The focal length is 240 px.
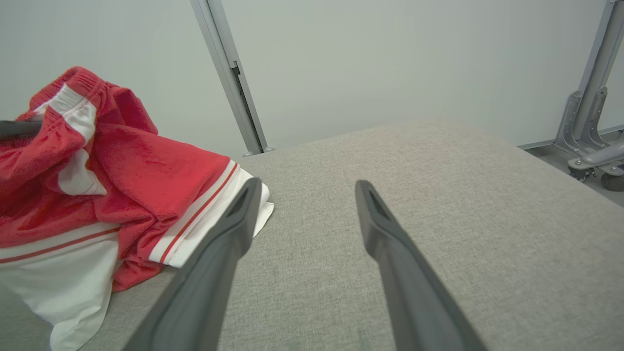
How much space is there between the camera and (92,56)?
22.74 inches

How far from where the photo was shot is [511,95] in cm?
69.2

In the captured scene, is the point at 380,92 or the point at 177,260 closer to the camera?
the point at 177,260

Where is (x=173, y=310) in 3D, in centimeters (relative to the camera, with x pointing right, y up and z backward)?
(-3.2, -3.2, -5.4)

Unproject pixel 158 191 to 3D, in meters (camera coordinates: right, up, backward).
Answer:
(-0.143, -0.017, -0.220)

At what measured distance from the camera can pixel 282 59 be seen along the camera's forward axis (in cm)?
61.6

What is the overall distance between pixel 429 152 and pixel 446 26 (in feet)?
1.554

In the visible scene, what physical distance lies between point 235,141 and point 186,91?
18.5 centimetres

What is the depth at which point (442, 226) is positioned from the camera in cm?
22.0

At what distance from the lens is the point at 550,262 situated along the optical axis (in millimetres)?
176

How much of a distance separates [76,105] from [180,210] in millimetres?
114

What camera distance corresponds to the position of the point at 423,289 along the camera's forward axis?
62 mm

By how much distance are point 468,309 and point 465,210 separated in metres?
0.100

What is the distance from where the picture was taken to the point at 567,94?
698 mm

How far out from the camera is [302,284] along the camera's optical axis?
19.7 cm

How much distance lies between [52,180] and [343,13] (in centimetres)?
62.5

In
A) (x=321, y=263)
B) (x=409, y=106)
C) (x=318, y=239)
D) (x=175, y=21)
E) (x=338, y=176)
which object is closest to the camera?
(x=321, y=263)

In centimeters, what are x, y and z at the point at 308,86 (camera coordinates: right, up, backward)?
(-0.7, 23.8, -65.4)

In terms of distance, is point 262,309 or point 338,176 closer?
point 262,309

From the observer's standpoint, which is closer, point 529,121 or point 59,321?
point 59,321

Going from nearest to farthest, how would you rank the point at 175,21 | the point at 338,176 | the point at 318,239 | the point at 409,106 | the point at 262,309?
the point at 262,309 → the point at 318,239 → the point at 338,176 → the point at 175,21 → the point at 409,106

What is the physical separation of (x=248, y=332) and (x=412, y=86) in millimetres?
697

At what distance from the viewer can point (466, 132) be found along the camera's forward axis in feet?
1.201
